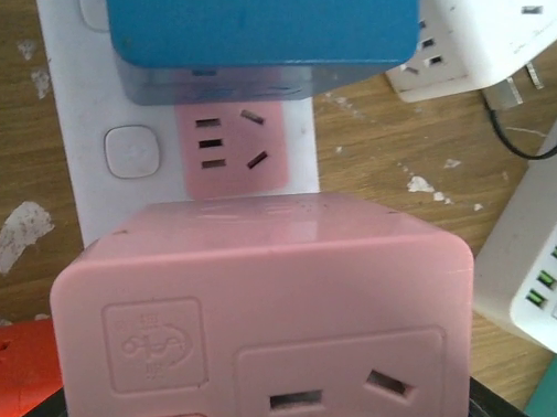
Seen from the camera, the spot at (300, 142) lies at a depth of 145 millimeters.
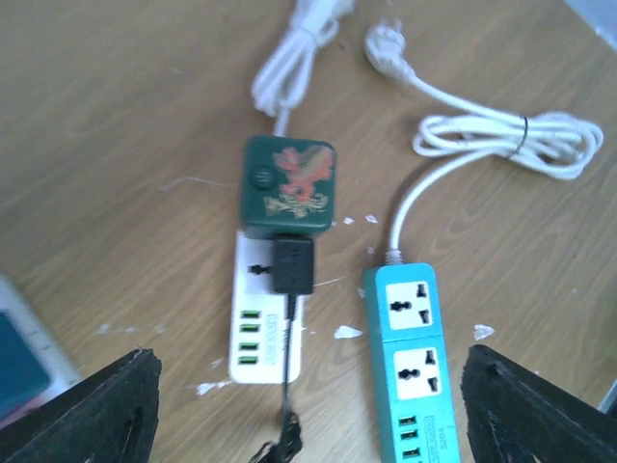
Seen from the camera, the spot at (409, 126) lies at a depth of 344 millimeters.
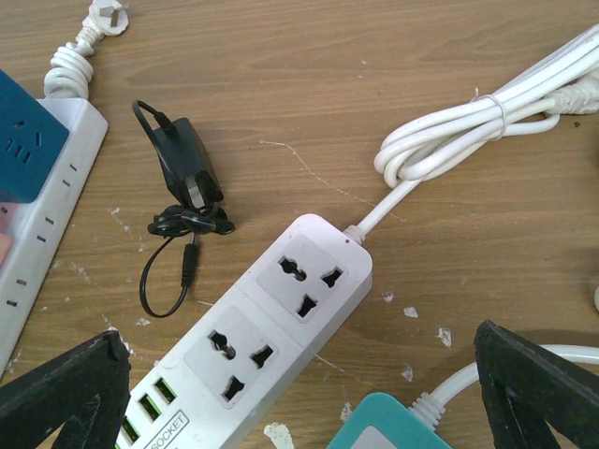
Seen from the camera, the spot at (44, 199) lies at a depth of 234 millimeters.
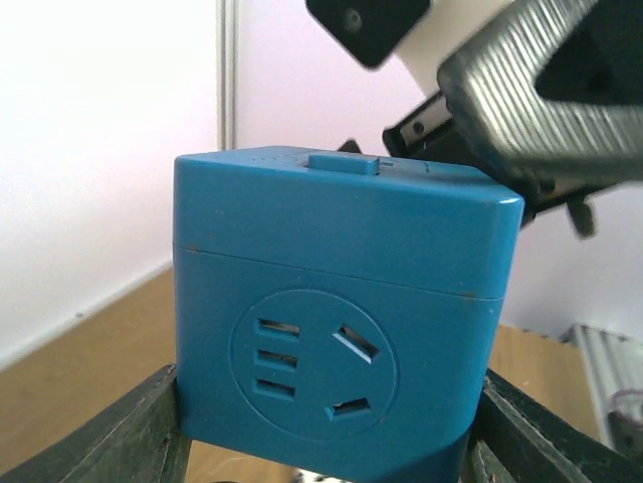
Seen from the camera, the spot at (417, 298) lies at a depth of 63 millimeters.
